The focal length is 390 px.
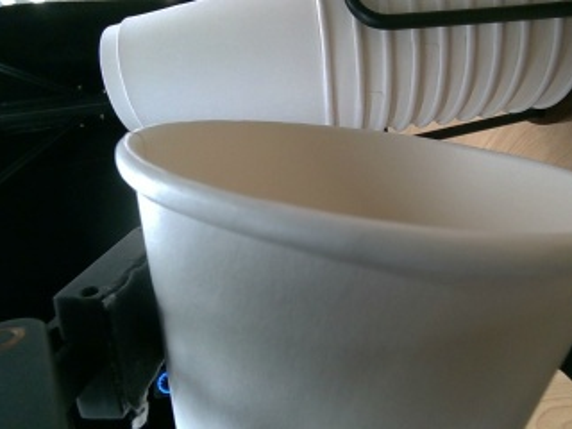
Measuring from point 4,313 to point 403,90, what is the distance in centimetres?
162.3

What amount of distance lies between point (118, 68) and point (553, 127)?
24.9 centimetres

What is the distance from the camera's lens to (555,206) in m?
0.079

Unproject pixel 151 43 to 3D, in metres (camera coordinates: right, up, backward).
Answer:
(-0.064, 0.081, -0.189)

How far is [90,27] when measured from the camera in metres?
1.301

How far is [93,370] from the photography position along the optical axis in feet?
0.216

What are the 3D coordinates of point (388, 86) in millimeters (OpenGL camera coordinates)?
(49, 61, -180)

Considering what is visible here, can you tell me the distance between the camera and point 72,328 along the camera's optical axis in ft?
0.213

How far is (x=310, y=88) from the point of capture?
184 millimetres

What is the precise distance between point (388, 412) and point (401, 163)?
0.078 metres

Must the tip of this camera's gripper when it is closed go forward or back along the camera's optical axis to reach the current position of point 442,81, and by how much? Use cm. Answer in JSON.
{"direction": "forward", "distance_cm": 6.8}

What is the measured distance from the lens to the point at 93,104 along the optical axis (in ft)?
4.647

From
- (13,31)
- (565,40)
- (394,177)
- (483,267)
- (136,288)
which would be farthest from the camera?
(13,31)

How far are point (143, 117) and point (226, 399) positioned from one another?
0.567 ft

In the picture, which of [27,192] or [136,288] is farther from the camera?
[27,192]

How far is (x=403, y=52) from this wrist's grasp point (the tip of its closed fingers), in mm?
107

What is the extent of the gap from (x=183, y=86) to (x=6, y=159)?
1539mm

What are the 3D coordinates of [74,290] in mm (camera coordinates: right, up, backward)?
(-34, -12, -66)

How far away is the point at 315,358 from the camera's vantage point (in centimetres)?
5.1

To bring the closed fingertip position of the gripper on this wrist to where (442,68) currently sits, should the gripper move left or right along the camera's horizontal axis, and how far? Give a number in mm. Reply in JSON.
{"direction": "right", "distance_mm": 55}

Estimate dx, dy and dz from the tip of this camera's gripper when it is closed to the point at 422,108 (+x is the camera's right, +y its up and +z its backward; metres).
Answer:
(0.052, 0.061, -0.081)

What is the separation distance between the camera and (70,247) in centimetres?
145.2

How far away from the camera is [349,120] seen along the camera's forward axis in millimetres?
196

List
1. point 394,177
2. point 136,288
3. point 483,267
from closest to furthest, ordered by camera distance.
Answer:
point 483,267 → point 136,288 → point 394,177

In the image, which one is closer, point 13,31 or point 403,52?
point 403,52

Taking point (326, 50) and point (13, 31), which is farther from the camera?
point (13, 31)

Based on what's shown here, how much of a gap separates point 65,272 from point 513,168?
1.612 meters
